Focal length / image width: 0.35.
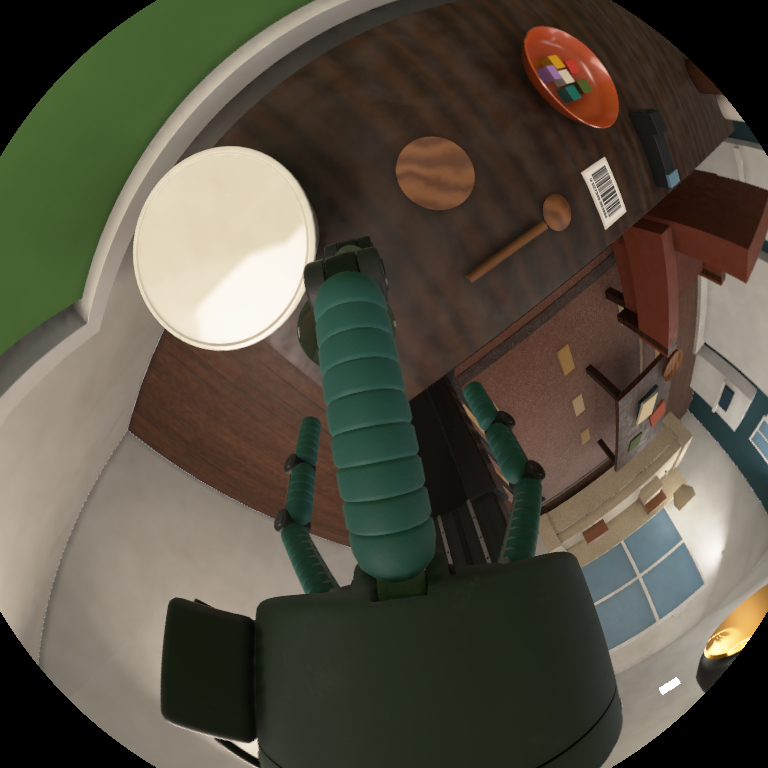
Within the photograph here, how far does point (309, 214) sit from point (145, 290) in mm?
175

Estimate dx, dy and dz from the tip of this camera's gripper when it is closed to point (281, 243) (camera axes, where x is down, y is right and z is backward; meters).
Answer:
(-0.098, -0.078, -0.004)

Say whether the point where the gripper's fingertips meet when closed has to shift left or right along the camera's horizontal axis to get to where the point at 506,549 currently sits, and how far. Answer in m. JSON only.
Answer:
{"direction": "right", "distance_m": 0.053}

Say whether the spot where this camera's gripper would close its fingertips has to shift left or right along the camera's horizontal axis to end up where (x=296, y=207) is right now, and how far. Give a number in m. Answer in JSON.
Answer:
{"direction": "left", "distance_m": 0.064}

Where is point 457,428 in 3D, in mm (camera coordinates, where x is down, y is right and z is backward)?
(144, 238, -842)

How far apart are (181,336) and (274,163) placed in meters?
0.176

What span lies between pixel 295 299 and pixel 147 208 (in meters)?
0.173

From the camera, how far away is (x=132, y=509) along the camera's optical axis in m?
1.151

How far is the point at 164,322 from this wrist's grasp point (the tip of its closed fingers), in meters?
0.216

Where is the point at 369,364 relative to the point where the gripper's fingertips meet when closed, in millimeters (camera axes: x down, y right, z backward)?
(8, -1, 130)

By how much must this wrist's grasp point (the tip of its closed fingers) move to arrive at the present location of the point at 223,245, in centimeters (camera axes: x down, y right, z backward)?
(-10.1, -12.8, 0.5)

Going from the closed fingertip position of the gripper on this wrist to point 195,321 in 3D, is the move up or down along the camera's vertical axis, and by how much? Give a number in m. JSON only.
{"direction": "up", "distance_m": 0.046}

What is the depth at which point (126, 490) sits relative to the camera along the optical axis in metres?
1.188

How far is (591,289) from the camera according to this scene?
1205 mm

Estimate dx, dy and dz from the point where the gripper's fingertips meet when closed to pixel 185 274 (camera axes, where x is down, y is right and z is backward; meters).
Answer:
(-0.084, -0.172, -0.001)

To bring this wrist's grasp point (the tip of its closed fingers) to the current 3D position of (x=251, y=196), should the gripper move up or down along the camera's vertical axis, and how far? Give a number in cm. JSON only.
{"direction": "up", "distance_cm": 13.2}

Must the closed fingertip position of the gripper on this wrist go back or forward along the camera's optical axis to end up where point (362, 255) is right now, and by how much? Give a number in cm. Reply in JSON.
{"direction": "back", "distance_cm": 12.1}

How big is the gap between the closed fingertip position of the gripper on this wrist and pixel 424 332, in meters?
0.220

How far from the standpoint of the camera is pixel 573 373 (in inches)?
61.14

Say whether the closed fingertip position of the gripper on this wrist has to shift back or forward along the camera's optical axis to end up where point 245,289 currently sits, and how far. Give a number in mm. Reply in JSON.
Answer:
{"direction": "forward", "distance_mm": 20}
